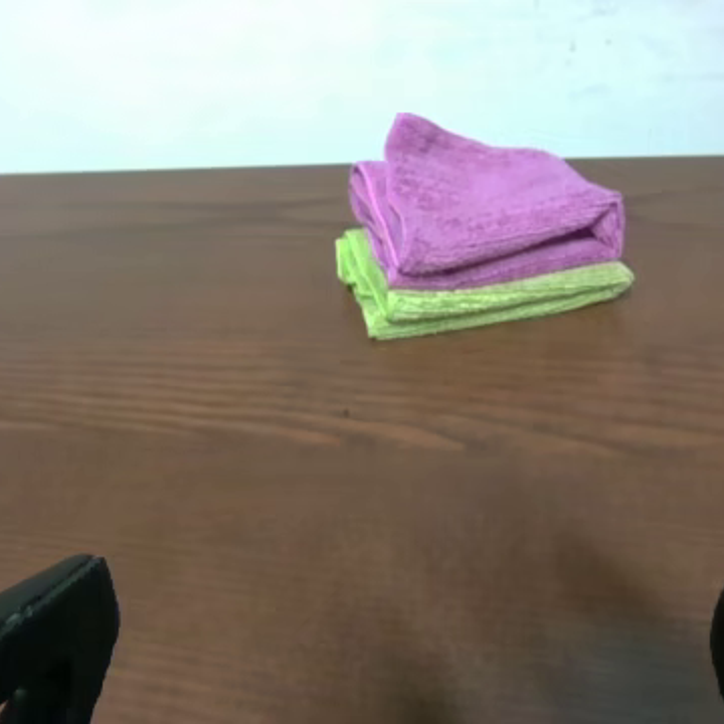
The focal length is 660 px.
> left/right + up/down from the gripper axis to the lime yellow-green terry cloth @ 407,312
left by 0.001 meters; down by 0.065 meters
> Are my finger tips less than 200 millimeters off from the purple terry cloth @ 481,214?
no
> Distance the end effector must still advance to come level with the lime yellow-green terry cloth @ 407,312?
roughly 0.274 meters
